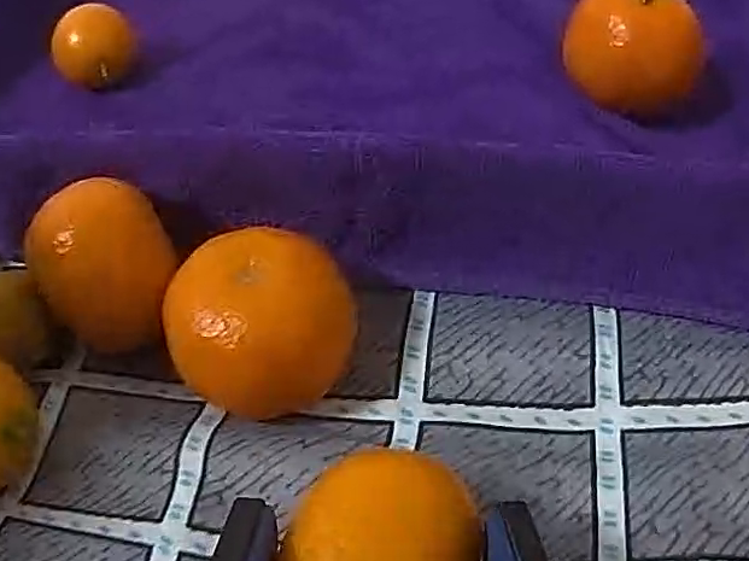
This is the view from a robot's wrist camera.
1. To slide the small orange fruit located at column 261, row 315 toward the centre of the photo, which side of it should you push on, right or left?
A: right
B: left
B
2. The small orange fruit located at column 261, row 315 should sit in the middle of the final image. Adding canvas is not allowed, only trimming: which side, left or right?
A: left
B: right
B
